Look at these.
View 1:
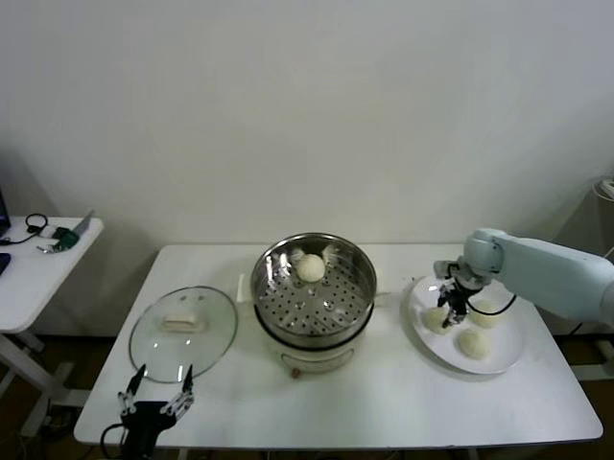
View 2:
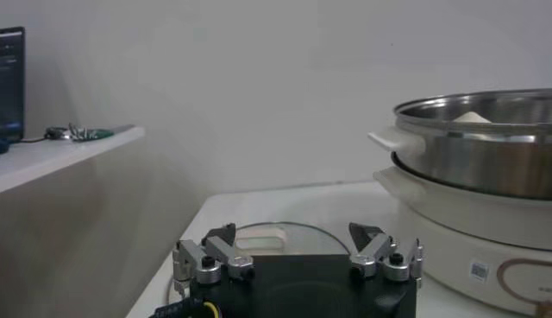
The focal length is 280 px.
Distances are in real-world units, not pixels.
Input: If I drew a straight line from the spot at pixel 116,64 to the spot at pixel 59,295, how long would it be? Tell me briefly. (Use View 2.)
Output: Around 0.759 metres, point to point.
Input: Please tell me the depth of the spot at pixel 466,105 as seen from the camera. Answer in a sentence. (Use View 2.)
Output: Its depth is about 0.475 metres.
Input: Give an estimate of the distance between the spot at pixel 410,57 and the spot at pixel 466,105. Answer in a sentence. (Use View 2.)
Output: I get 0.224 metres.
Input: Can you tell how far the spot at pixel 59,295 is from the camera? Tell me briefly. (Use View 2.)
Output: Around 0.896 metres.
